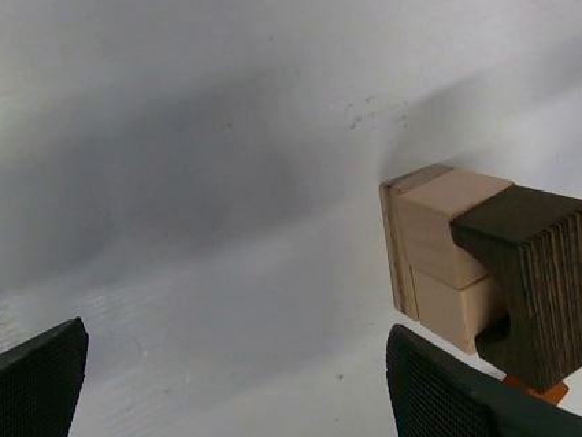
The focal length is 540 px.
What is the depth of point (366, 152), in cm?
20.9
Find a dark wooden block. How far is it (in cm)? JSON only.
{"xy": [532, 236], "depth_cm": 15.4}
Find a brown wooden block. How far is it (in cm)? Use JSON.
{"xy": [455, 314], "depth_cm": 19.9}
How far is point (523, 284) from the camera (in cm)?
15.8
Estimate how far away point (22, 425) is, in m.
0.110
